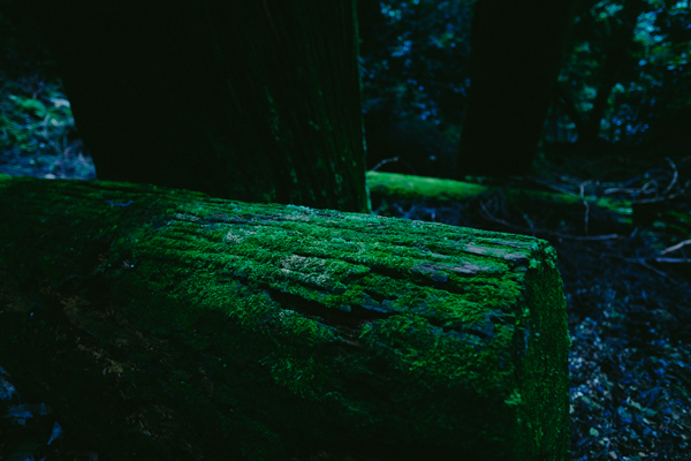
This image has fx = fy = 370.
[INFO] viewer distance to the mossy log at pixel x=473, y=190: 2.48 meters
